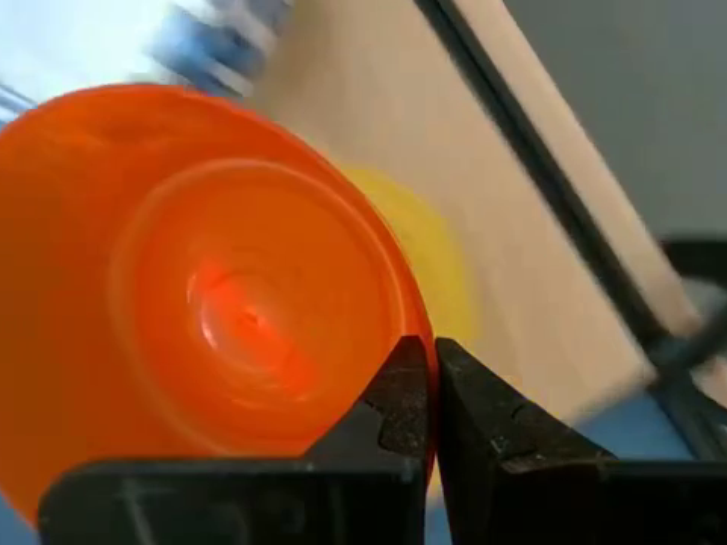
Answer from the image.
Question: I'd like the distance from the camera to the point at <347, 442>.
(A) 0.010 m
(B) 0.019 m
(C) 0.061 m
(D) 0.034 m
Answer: (C) 0.061 m

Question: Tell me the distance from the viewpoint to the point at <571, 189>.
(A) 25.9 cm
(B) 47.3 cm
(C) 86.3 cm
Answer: (A) 25.9 cm

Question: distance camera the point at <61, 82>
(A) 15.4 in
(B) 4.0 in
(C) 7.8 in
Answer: (C) 7.8 in

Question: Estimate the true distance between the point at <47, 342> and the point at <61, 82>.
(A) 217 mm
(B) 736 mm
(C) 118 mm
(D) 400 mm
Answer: (C) 118 mm

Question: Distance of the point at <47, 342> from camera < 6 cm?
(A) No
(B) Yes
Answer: (A) No

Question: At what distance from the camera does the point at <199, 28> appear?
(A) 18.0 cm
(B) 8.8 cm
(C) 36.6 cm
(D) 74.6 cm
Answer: (A) 18.0 cm

